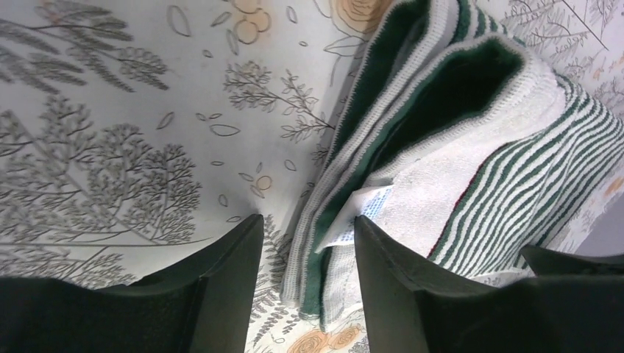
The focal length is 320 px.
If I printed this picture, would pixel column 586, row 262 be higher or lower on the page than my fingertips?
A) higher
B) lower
B
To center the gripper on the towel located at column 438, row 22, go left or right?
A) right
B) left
A
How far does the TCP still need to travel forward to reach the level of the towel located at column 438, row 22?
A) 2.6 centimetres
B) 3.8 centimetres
B
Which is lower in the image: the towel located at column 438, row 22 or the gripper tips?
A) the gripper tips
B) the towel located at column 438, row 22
A
